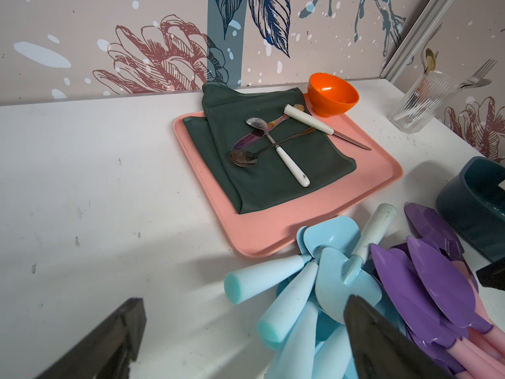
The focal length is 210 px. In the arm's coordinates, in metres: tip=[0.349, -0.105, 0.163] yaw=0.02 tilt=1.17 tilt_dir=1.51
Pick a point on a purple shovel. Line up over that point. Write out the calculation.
Purple shovel: at (448, 286)
Spot straight below the gripper: (216, 343)
Offset right in the picture ≈ 0.279 m
Offset up in the picture ≈ 0.055 m
Picture right, in the arm's axes = (cos(yaw), sin(yaw)) = (cos(0.02), sin(0.02)) = (1.000, 0.020)
Picture up, in the arm's axes = (-sin(yaw), cos(yaw)) = (-0.020, 1.000)
Move = offset right × picture right + offset up × picture up = 0.279 × (1.000, 0.020) + 0.055 × (-0.020, 1.000) = (0.278, 0.061) m
Target = tip + move = (0.349, -0.105) + (0.278, 0.061) = (0.627, -0.044) m
Distance to move = √(0.278² + 0.061²) = 0.285 m
Lined up before the move (within 0.02 m)? 0.285 ≥ 0.02, so no
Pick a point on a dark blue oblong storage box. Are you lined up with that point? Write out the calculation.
Dark blue oblong storage box: at (492, 219)
Spot straight below the gripper: (216, 343)
Offset right in the picture ≈ 0.386 m
Offset up in the picture ≈ 0.139 m
Picture right, in the arm's axes = (cos(yaw), sin(yaw)) = (cos(0.02), sin(0.02)) = (1.000, 0.020)
Picture up, in the arm's axes = (-sin(yaw), cos(yaw)) = (-0.020, 1.000)
Move = offset right × picture right + offset up × picture up = 0.386 × (1.000, 0.020) + 0.139 × (-0.020, 1.000) = (0.383, 0.147) m
Target = tip + move = (0.349, -0.105) + (0.383, 0.147) = (0.732, 0.042) m
Distance to move = √(0.383² + 0.147²) = 0.410 m
Lined up (within 0.02 m)? 0.410 ≥ 0.02, so no
